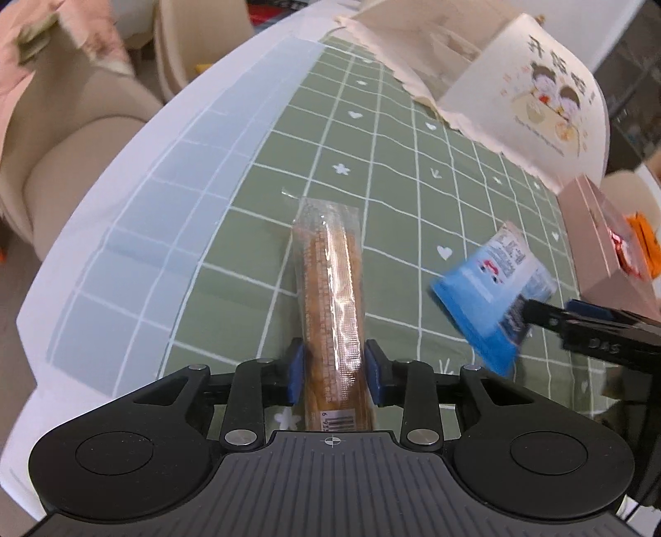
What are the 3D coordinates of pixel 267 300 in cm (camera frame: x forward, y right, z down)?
(17.7, -3.7, 1.6)

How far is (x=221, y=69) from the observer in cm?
28.9

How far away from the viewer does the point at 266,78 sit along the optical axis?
29.9cm

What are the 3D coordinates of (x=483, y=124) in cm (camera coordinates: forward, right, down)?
(38.1, 22.5, -22.0)

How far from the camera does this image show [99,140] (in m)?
0.60

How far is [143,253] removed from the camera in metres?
0.17

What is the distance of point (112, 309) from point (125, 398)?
10.6cm

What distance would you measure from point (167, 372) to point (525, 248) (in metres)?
0.30

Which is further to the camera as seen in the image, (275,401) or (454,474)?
(275,401)

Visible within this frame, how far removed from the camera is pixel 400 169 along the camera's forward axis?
0.913 ft

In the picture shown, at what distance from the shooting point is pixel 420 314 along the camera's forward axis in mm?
205

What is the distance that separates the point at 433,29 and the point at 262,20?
2.73m

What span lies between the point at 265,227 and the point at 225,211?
0.098ft

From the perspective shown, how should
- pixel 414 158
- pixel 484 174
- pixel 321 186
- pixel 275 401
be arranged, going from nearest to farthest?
pixel 275 401 → pixel 321 186 → pixel 414 158 → pixel 484 174

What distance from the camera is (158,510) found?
35mm

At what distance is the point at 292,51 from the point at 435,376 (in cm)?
45.0

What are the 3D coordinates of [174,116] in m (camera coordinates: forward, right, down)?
(0.232, -0.145, -0.144)

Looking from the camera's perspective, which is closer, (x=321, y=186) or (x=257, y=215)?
(x=257, y=215)

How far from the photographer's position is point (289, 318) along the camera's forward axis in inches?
6.89

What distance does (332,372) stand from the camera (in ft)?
0.43

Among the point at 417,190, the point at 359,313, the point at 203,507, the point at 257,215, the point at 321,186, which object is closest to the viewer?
the point at 203,507

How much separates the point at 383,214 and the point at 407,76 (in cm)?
32.0

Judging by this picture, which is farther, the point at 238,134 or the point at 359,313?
the point at 238,134
